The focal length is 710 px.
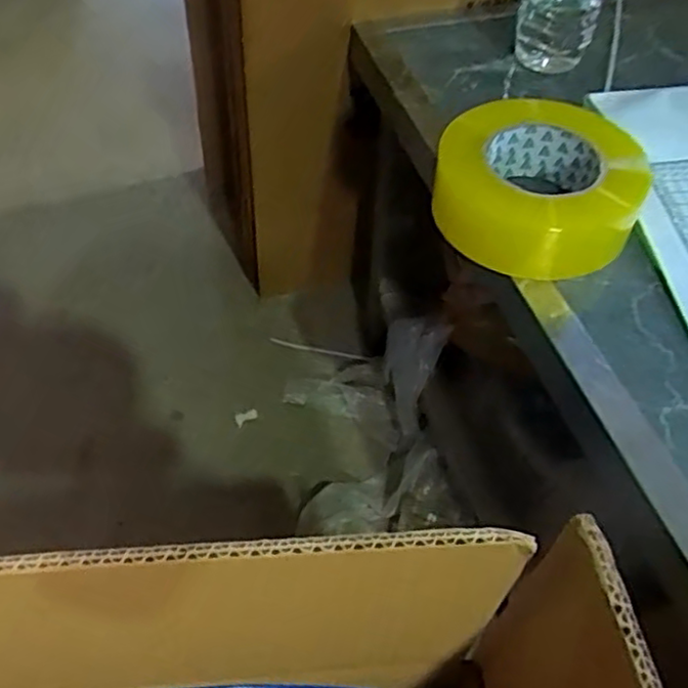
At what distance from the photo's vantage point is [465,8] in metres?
0.707

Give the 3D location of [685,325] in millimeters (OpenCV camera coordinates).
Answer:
(216, -12, 447)

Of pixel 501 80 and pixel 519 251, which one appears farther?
pixel 501 80

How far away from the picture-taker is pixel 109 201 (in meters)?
1.215

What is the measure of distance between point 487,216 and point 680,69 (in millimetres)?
345

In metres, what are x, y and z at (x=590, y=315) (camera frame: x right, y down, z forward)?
(0.160, -0.018, 0.459)

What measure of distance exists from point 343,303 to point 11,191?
2.248ft

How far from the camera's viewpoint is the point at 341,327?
3.507ft

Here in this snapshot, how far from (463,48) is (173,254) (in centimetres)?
61.0

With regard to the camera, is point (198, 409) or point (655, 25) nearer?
point (655, 25)

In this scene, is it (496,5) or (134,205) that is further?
(134,205)

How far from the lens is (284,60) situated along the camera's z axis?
82.7cm

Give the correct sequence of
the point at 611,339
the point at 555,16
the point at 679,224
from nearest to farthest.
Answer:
the point at 611,339, the point at 679,224, the point at 555,16

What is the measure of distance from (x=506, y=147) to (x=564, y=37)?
16.9 cm

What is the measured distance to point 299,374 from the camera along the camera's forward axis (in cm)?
96.3

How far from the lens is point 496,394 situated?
2.468 feet

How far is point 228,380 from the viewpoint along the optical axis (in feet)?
3.179

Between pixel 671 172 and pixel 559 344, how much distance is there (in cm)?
18.8

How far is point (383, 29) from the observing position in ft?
2.149

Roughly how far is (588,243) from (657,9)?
361 millimetres

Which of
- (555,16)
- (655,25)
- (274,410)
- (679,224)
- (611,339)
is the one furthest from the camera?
(274,410)

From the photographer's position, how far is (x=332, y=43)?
0.763 metres

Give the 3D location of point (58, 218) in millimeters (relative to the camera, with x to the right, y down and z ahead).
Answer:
(-483, -212, 1198)
